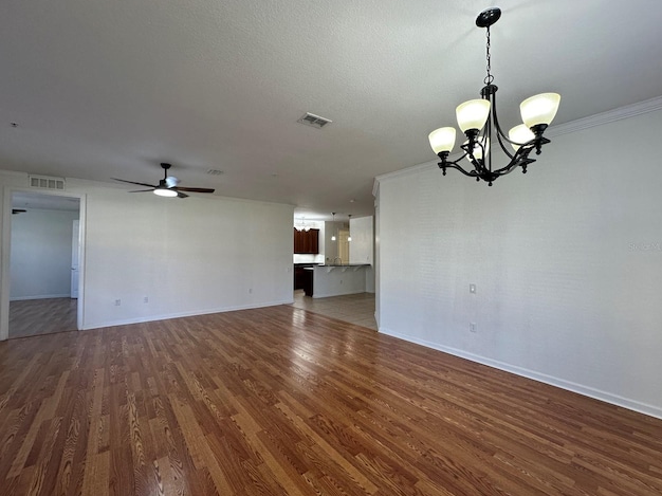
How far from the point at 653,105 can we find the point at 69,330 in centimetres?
839

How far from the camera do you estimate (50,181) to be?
188 inches

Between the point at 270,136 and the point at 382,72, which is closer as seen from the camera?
the point at 382,72

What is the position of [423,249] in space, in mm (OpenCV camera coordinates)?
(1415, 14, 4267)

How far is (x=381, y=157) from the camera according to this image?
388 cm

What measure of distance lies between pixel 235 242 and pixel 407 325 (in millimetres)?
4527

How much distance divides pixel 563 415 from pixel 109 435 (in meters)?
3.73

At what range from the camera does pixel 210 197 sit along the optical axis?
6.45 meters

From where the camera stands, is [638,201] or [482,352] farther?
[482,352]

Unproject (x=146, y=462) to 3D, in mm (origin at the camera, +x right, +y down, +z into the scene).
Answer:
(-1227, 1427, 1859)

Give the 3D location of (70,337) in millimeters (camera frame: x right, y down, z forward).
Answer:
(-4269, 1470, 4560)

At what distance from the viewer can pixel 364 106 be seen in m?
2.51

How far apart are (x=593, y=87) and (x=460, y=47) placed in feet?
4.47

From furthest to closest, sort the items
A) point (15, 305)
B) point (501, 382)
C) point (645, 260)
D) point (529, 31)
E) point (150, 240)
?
point (15, 305)
point (150, 240)
point (501, 382)
point (645, 260)
point (529, 31)

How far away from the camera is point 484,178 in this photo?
2034 millimetres

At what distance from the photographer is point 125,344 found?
14.0 feet

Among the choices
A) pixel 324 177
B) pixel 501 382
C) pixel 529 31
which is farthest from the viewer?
pixel 324 177

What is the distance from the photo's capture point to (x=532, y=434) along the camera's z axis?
218cm

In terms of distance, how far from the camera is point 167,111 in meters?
2.57

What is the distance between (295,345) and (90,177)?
4625 mm

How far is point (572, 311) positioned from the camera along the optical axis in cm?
287

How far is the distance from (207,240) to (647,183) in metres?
6.96

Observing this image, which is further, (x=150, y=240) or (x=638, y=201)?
(x=150, y=240)
